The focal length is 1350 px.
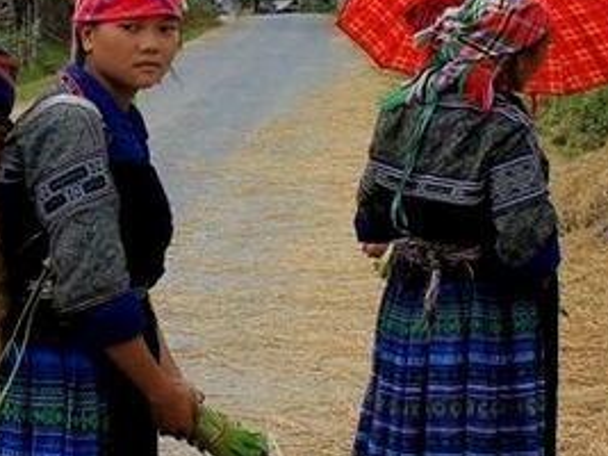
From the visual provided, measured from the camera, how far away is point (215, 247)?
326 inches

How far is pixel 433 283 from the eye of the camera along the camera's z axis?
308 centimetres

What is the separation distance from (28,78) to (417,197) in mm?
19268

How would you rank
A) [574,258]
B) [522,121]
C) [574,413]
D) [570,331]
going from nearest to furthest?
[522,121], [574,413], [570,331], [574,258]

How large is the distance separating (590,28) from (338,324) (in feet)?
7.66

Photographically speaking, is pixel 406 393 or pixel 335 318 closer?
pixel 406 393

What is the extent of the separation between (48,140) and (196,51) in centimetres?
2476

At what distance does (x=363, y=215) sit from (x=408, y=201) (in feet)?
0.63

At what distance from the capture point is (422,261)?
3104 mm

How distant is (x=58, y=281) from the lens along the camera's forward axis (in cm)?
202

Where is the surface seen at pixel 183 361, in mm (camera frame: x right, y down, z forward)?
(-516, 569, 5761)

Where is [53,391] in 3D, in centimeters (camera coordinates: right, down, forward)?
(-41, 27, 222)

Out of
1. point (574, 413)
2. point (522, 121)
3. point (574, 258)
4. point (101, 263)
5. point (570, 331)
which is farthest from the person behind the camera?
point (574, 258)

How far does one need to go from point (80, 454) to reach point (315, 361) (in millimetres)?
3549

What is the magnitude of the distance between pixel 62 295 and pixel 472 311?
4.26 ft

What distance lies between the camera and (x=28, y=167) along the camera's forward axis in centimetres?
207

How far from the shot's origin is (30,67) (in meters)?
22.8

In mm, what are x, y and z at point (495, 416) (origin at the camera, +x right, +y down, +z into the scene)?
(410, 411, 3083)

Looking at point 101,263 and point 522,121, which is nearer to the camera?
point 101,263

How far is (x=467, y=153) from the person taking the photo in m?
2.99

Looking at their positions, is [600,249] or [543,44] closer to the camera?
[543,44]

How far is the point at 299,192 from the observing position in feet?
33.8

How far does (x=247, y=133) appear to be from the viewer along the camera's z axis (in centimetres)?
1401
